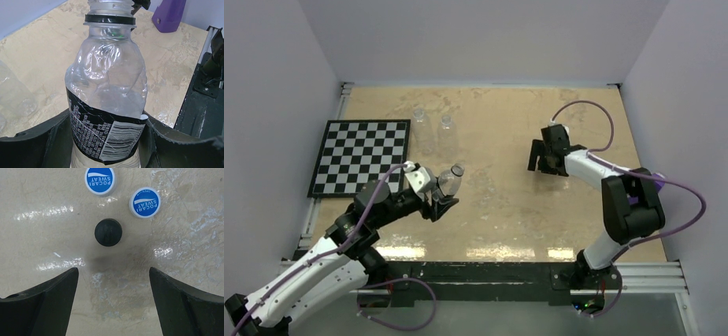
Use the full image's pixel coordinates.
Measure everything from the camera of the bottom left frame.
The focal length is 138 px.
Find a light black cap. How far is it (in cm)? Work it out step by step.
Pixel: (108, 232)
Edges: (108, 218), (108, 246)
Apparent span = 246 − 218 = 28 px
True span ≈ 3.0 cm
Distance from the camera = focal length × true span ÷ apparent span = 138 × 3.0 ÷ 28 = 14.8 cm
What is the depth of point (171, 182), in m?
0.139
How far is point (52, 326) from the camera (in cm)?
9.0
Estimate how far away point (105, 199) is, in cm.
14.7
